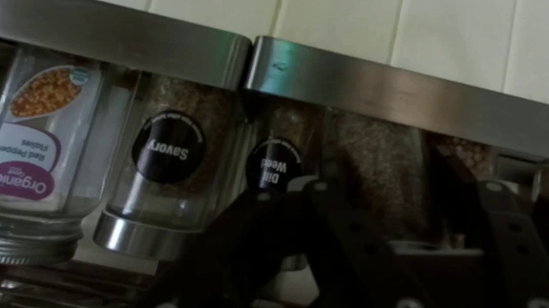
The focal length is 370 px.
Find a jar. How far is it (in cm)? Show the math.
Pixel: (160, 210)
Opposite edges: (125, 157), (221, 186)
Size in the image = sqrt((221 - 125)^2 + (186 - 157)^2) = 100 px
Real size ≈ 4.3 cm
Distance = focal length * real size / size in the image = 370 * 4.3 / 100 = 15.9 cm
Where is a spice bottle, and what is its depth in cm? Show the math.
Pixel: (380, 144)
Opposite edges: (372, 118), (400, 239)
Size in the image = sqrt((400 - 372)^2 + (239 - 118)^2) = 124 px
Real size ≈ 5.2 cm
Distance = focal length * real size / size in the image = 370 * 5.2 / 124 = 15.5 cm
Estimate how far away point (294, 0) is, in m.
0.26
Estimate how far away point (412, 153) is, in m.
0.16
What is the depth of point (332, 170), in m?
0.14
